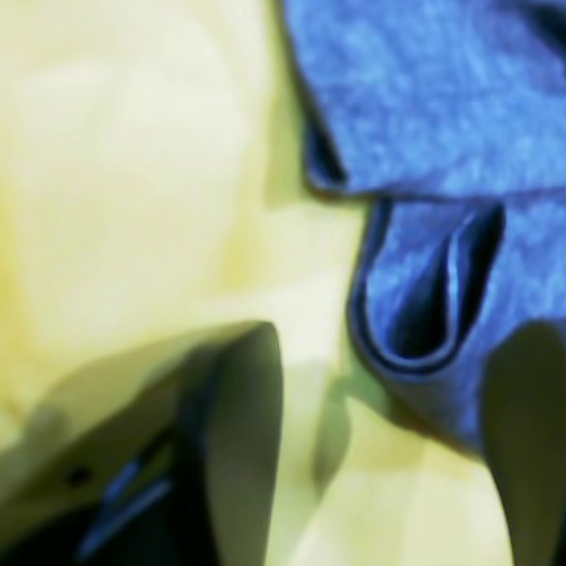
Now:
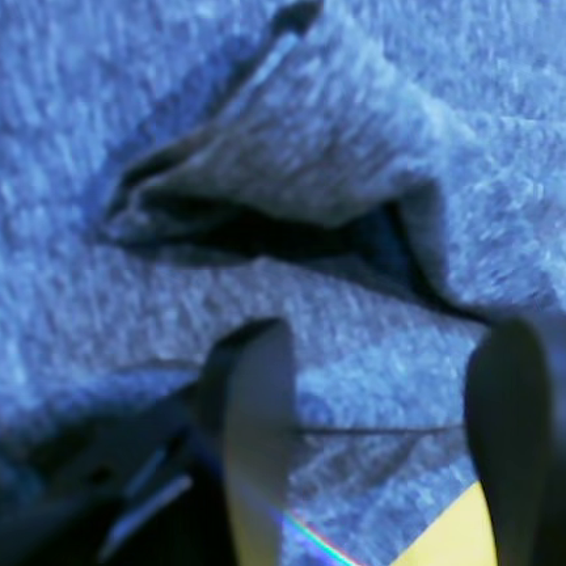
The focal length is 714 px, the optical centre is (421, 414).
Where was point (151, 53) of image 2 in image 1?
out of view
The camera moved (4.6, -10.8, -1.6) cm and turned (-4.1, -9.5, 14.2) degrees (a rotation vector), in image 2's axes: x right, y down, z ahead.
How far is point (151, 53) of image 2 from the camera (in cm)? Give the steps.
Same point in image 1: out of view, so can't triangulate
Estimated depth: about 12.2 cm
